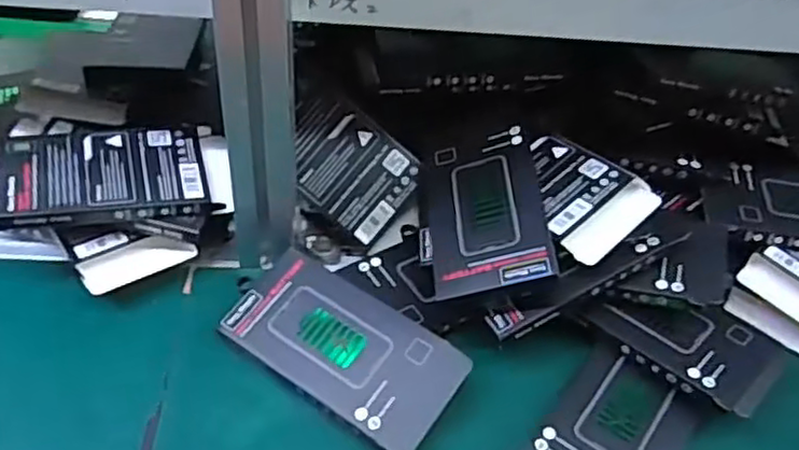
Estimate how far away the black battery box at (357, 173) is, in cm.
54.1
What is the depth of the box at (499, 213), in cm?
49.4
